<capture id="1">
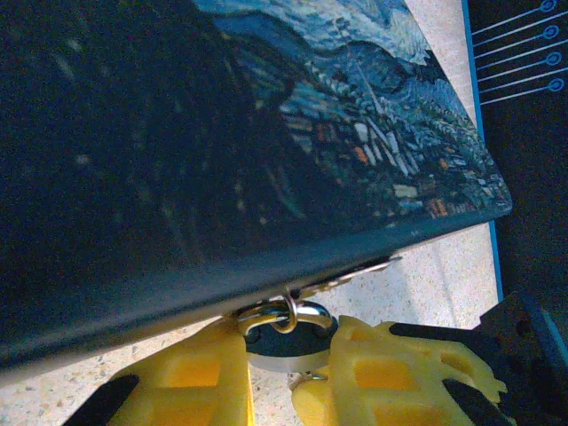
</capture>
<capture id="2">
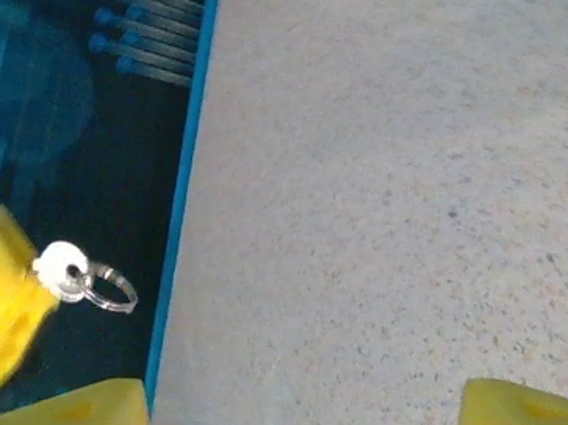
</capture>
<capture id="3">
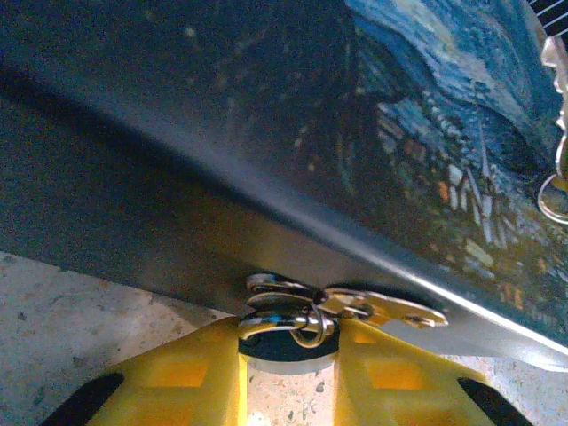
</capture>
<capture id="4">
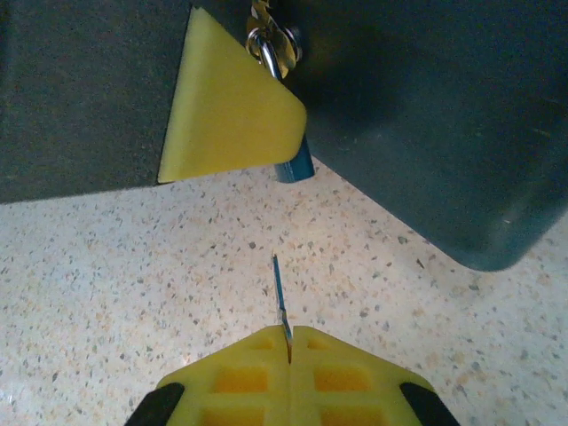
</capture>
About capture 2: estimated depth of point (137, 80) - 825 mm.
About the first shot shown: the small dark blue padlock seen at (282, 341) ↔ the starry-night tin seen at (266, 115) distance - 50 mm.
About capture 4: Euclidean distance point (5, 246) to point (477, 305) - 306 mm.
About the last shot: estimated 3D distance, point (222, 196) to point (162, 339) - 80 mm.
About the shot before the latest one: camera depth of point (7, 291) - 73 mm.
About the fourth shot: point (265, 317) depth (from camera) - 158 mm.
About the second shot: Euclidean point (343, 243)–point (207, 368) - 247 mm.
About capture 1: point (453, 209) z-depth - 84 mm.
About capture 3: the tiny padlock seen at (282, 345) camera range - 82 mm.
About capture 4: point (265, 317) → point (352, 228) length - 57 mm.
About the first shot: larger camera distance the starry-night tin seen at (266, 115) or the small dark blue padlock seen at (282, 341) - The small dark blue padlock.
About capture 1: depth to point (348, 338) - 79 mm.
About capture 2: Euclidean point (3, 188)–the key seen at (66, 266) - 659 mm.
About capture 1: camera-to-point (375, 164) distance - 70 mm.
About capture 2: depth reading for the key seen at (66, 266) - 146 mm.
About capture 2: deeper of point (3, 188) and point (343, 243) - Point (3, 188).
